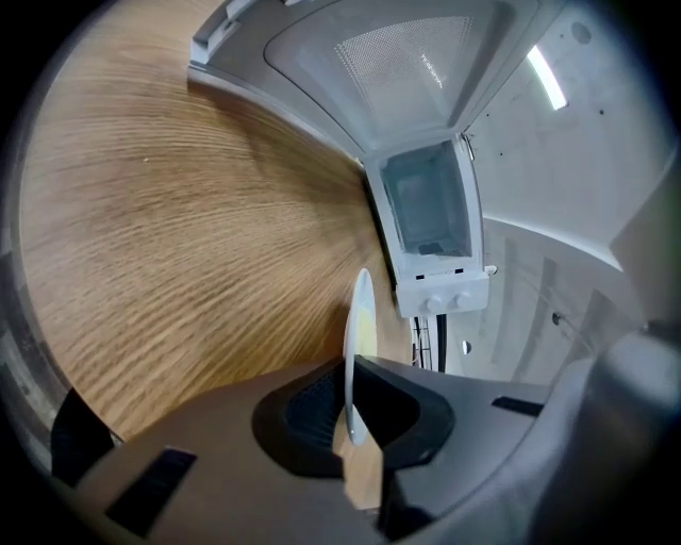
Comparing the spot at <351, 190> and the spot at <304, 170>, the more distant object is the spot at <351, 190>.
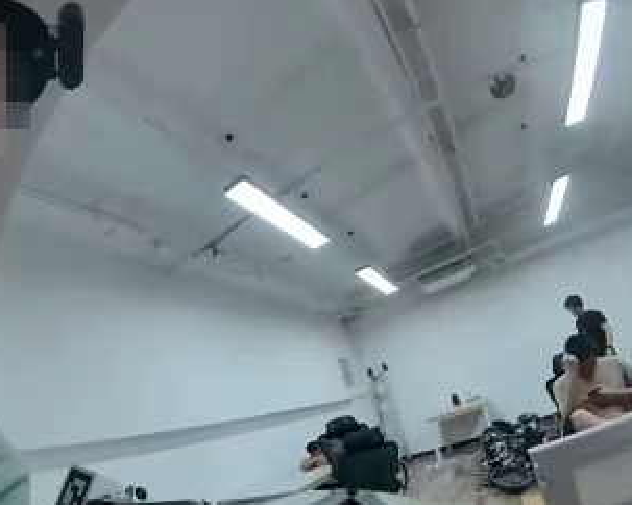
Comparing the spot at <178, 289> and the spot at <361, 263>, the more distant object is the spot at <361, 263>.
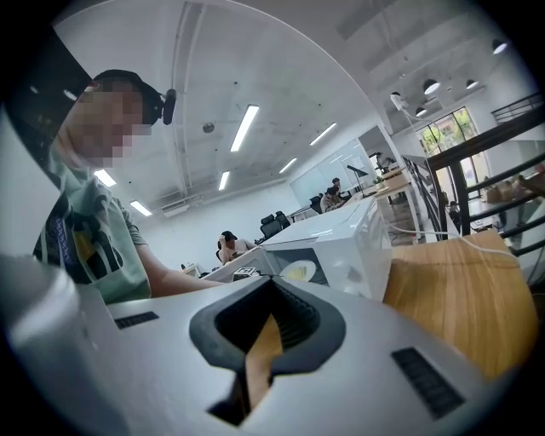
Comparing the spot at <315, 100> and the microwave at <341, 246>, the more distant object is the spot at <315, 100>.
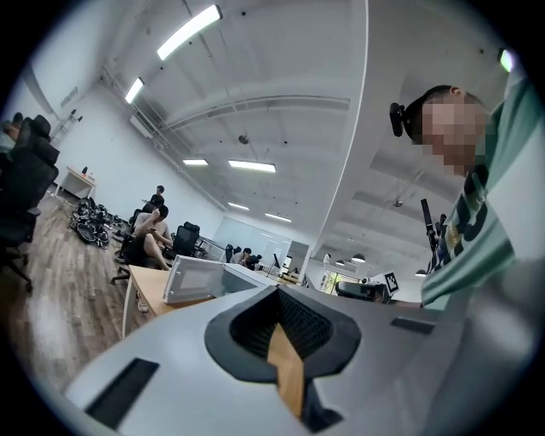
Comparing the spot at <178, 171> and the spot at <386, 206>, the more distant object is the spot at <178, 171>.
